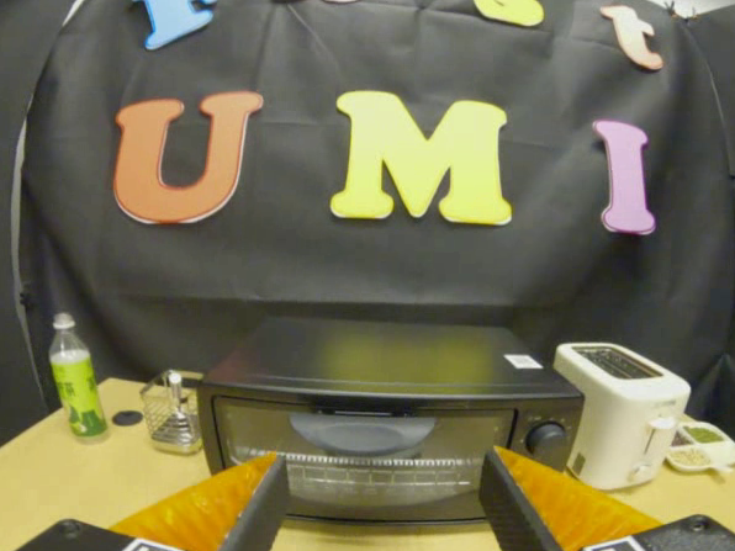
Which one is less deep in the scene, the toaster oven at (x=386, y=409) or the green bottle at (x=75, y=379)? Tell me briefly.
The toaster oven is closer.

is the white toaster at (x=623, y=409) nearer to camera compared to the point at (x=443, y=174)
Yes

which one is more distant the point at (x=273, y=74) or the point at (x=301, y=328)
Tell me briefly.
The farther one is the point at (x=273, y=74).

